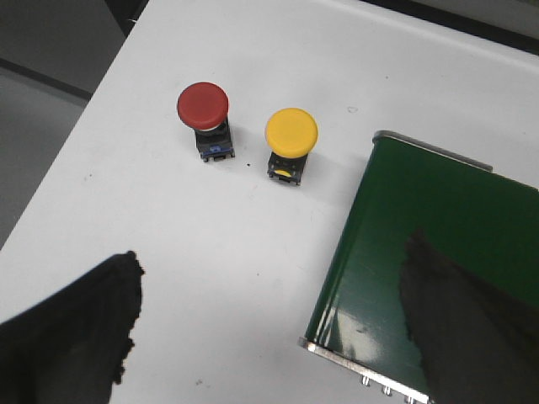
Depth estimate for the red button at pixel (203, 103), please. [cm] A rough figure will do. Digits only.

30

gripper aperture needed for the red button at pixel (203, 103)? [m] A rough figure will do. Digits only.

0.04

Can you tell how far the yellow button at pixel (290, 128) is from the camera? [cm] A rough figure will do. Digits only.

30

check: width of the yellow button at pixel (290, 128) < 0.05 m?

Yes.

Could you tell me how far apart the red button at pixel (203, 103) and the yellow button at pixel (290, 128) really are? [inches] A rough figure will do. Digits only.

3

